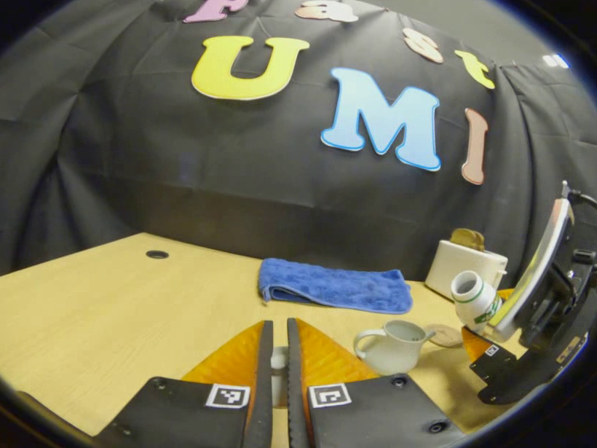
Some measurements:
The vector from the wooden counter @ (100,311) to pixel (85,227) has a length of 54.1 centimeters.
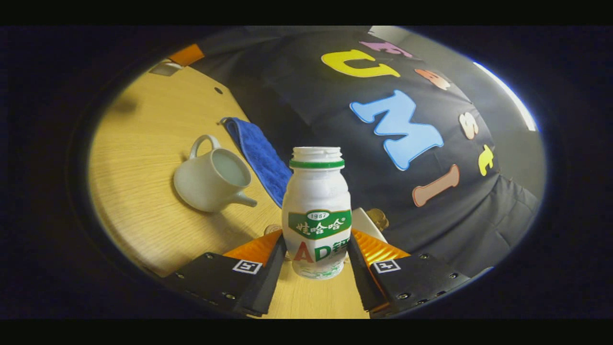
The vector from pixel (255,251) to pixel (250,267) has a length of 3.1 centimeters.
